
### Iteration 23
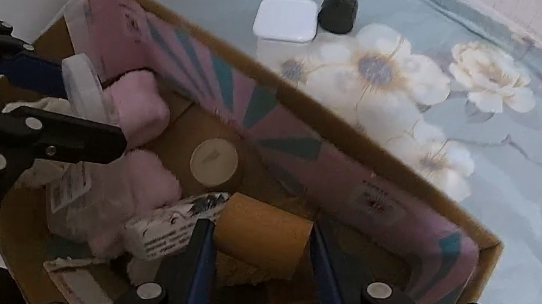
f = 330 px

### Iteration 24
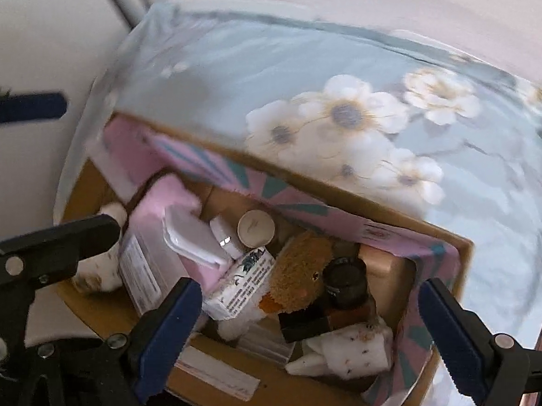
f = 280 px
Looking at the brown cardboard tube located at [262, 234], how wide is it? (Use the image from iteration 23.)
22 mm

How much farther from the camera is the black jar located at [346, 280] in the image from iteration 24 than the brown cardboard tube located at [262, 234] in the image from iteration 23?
82 mm

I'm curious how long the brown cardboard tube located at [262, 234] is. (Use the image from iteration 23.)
32 mm

